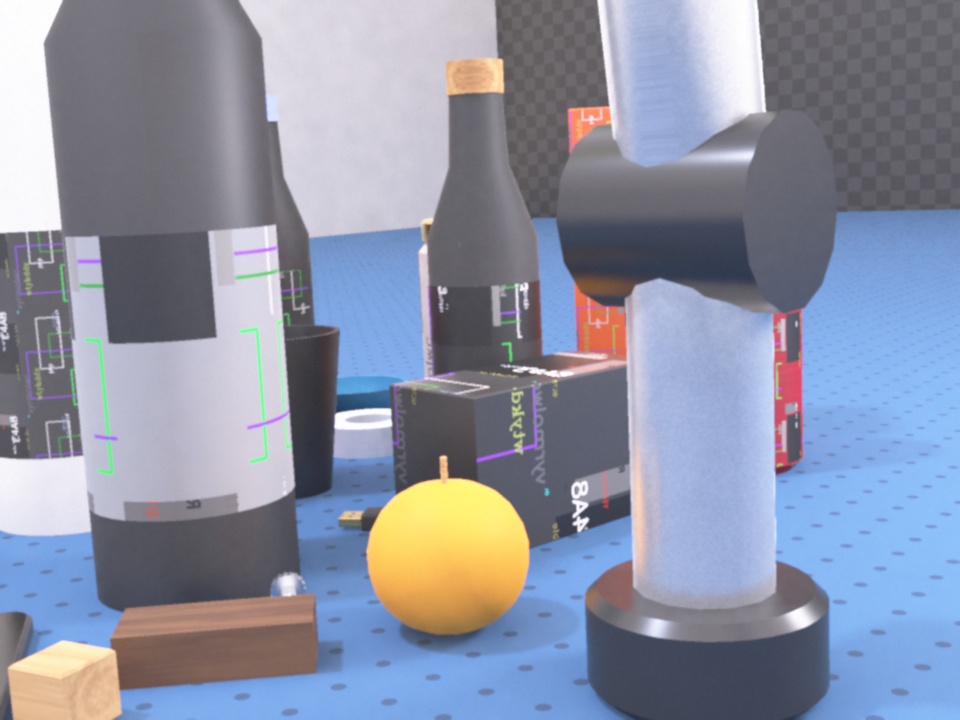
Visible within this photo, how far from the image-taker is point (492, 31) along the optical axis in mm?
4642

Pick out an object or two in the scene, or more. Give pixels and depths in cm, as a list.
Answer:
- block (216,641): 42.4 cm
- cube (66,684): 38.0 cm

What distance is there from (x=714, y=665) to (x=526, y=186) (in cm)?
438.9

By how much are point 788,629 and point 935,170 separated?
3.696m

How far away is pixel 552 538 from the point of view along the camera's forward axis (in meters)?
0.568

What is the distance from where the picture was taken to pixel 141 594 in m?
0.495

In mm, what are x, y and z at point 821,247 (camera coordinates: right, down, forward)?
(106, -35, 376)

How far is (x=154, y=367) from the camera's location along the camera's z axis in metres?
0.479

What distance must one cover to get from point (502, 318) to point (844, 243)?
78.69 inches

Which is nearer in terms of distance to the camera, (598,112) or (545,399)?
(545,399)

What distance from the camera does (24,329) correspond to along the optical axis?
604mm

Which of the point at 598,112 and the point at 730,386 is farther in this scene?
the point at 598,112

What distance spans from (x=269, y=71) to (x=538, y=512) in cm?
339.8

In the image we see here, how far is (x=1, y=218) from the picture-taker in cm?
59.7

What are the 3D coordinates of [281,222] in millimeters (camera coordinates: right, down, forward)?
(-131, -91, 801)

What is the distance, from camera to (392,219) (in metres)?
4.241

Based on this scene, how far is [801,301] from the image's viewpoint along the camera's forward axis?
368 millimetres
